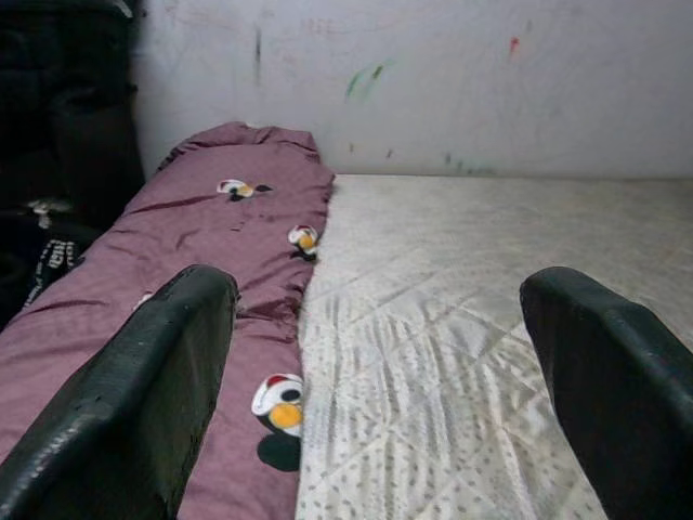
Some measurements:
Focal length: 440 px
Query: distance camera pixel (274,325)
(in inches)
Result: 26.0
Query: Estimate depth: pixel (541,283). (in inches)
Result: 3.8
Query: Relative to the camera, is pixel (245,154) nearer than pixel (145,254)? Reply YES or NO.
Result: NO
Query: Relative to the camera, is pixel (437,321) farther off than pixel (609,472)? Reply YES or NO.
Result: YES
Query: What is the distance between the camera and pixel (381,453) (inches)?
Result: 19.6
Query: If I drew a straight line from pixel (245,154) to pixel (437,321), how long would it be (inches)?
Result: 30.4
